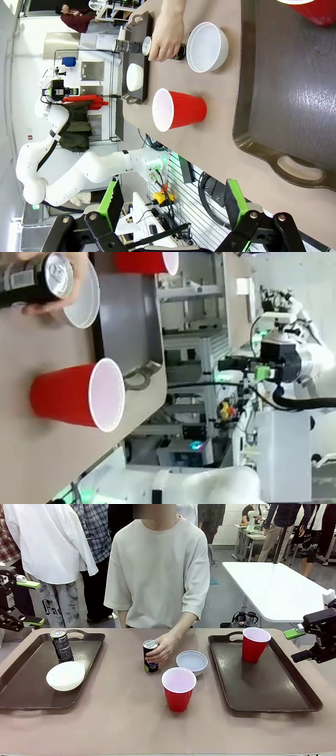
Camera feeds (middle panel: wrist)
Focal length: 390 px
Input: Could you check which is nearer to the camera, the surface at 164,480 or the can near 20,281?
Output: the can near 20,281
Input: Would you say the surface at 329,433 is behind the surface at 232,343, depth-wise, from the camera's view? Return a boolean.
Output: true
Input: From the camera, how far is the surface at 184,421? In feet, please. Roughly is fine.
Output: 8 ft
